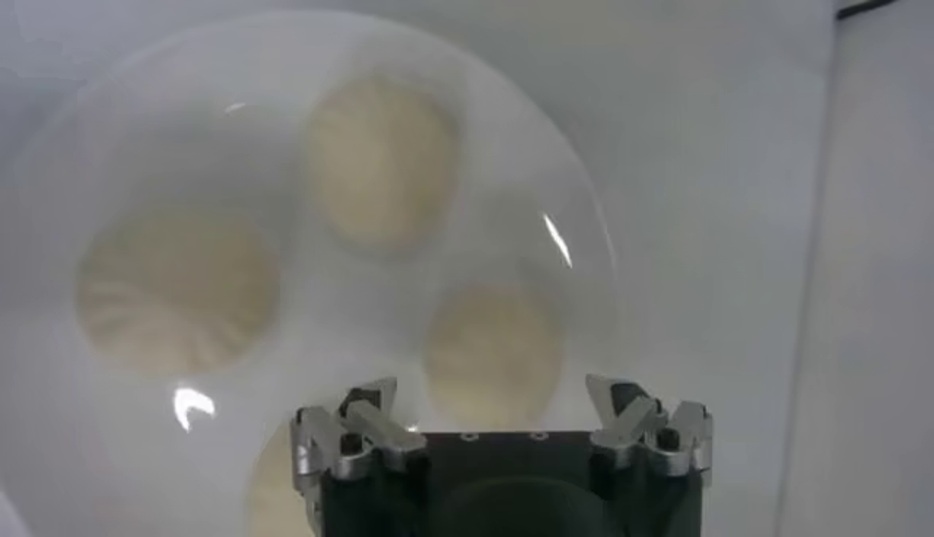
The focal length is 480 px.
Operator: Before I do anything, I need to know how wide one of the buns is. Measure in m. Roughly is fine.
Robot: approx. 0.08 m
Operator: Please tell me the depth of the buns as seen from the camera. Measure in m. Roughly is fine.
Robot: approx. 0.26 m
